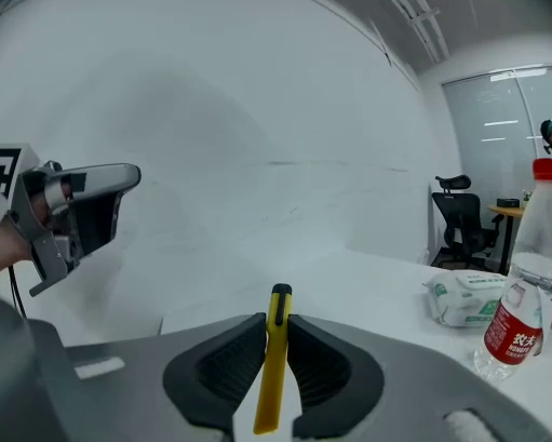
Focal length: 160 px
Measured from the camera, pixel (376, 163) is 678 mm away.
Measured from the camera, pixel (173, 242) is 312 mm away.
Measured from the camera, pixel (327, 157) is 520 mm away.
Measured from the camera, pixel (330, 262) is 482 mm away.
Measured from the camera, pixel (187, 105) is 315 mm away.
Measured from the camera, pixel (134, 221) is 272 mm away.
